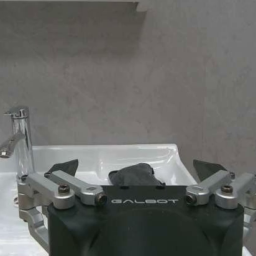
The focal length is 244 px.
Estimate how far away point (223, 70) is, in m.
0.630
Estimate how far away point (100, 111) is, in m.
0.636
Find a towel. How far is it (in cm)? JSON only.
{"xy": [133, 175], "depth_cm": 52.1}
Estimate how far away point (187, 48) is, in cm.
61.6
